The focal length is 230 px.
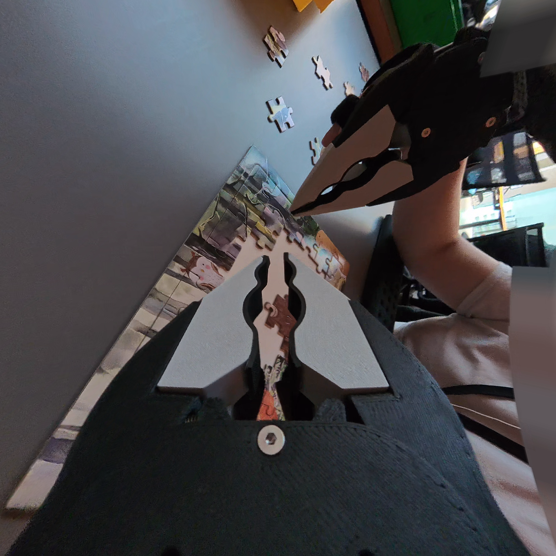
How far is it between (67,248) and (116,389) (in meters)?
0.115

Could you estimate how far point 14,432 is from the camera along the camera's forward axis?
0.382 ft

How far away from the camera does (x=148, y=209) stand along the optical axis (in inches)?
6.59

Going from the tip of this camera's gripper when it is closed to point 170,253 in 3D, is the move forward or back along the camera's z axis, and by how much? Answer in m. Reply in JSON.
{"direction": "forward", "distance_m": 0.022}

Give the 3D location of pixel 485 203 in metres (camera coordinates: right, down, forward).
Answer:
(3.759, -1.349, 4.220)

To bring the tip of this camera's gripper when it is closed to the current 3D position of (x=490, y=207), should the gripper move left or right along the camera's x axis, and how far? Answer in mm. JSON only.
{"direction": "right", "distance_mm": 3795}

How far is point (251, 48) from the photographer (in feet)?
0.819

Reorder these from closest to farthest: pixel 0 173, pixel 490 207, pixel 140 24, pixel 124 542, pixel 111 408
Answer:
pixel 124 542 < pixel 111 408 < pixel 0 173 < pixel 140 24 < pixel 490 207

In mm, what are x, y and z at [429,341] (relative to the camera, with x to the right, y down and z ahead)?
(272, 114, 419)

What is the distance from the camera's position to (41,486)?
0.121 meters

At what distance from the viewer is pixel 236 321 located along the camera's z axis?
0.086 meters

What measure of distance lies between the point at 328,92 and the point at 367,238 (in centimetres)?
23.3

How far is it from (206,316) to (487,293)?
0.478 m

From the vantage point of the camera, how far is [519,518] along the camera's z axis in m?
0.264

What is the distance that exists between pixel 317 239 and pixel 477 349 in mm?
317

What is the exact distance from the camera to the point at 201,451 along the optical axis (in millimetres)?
49

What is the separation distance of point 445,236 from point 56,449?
495mm

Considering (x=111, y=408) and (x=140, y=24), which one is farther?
(x=140, y=24)

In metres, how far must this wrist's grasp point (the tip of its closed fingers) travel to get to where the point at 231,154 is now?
0.131

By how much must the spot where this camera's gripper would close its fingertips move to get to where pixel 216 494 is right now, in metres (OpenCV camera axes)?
(-0.011, 0.054, -0.110)

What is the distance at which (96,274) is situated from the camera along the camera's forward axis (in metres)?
0.143

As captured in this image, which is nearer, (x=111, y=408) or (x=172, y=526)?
(x=172, y=526)

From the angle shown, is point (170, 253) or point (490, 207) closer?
point (170, 253)

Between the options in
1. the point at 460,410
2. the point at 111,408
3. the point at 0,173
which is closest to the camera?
the point at 111,408

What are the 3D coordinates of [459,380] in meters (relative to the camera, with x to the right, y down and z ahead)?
(0.278, 0.156, 0.357)

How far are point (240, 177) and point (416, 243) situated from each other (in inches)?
12.89

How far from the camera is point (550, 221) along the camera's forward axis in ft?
12.704
